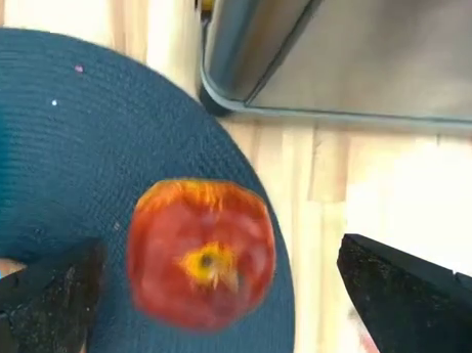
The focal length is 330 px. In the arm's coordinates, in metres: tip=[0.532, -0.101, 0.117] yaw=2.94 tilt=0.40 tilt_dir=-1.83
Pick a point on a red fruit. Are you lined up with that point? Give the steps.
Red fruit: at (203, 256)
Where the gripper would land: (216, 231)
Error right in the picture ~ -0.006 m
Error up in the picture ~ -0.011 m
Picture right, in the arm's axes = (cos(yaw), sin(yaw)) = (cos(2.94), sin(2.94)) = (-0.980, 0.200)
Picture up, in the arm's axes = (-sin(yaw), cos(yaw)) = (-0.200, -0.980)
Move = error right * picture right + error up * picture up = -0.006 * (-0.980, 0.200) + (-0.011) * (-0.200, -0.980) = (0.008, 0.010) m
Goal = tip + move = (0.532, -0.101) + (0.008, 0.010) = (0.540, -0.091) m
Length of the move = sqrt(0.008**2 + 0.010**2) = 0.013 m
Lined up (within 0.02 m)? 0.013 < 0.02, so yes
